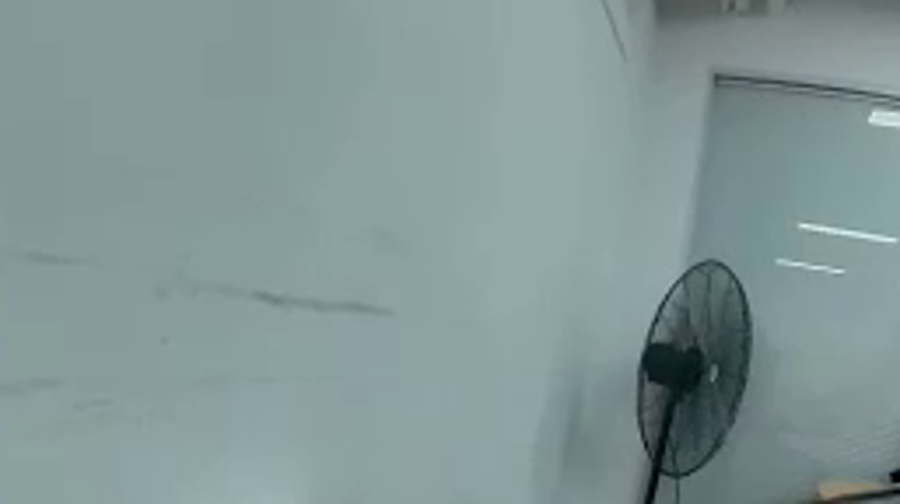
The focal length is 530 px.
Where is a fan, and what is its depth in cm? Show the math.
Position in the image: (695, 362)
Edges: (638, 413), (728, 425)
Size in the image = sqrt((728 - 638)^2 + (425 - 413)^2) = 91 px
True size ≈ 34.7 cm
Distance = focal length * true size / size in the image = 530 * 34.7 / 91 = 202.1 cm
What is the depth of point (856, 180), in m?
2.006
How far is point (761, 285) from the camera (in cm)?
213.0
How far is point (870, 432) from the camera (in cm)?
195.4
